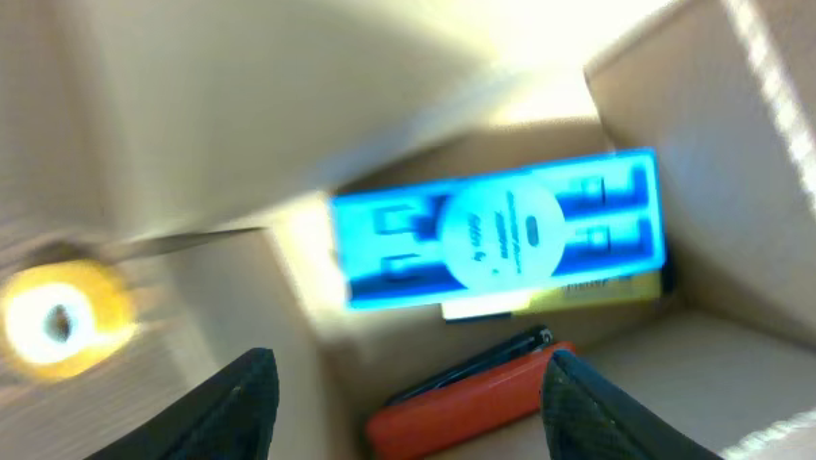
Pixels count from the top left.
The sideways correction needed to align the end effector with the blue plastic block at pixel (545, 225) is 6 cm to the right.
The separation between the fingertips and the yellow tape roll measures 20 cm.
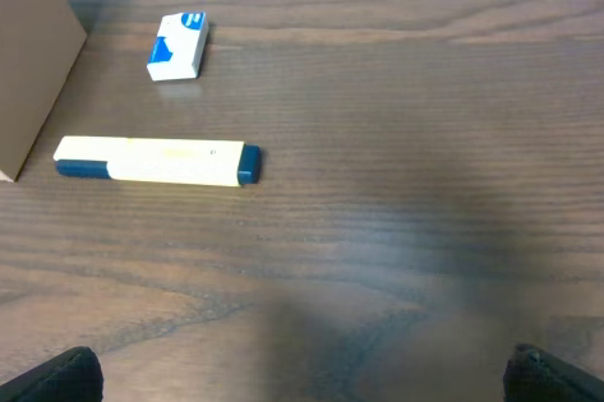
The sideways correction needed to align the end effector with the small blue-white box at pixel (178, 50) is 8 cm to the left.
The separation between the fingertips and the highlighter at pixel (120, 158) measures 18 cm.
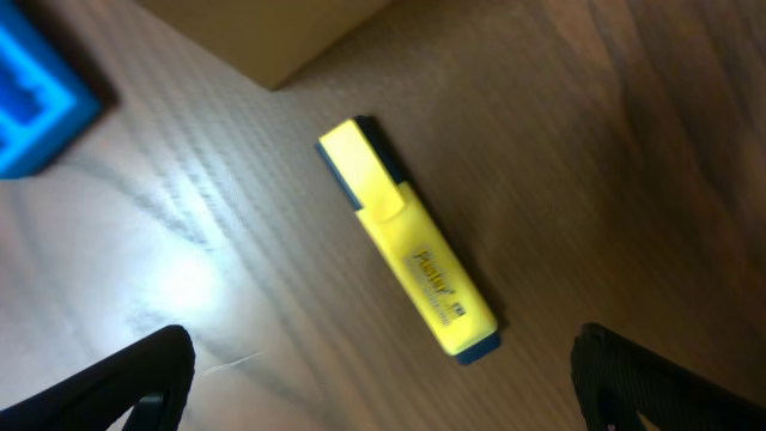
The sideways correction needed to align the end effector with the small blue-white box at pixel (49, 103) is 14 cm to the left.
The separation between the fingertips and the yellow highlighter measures 8 cm.
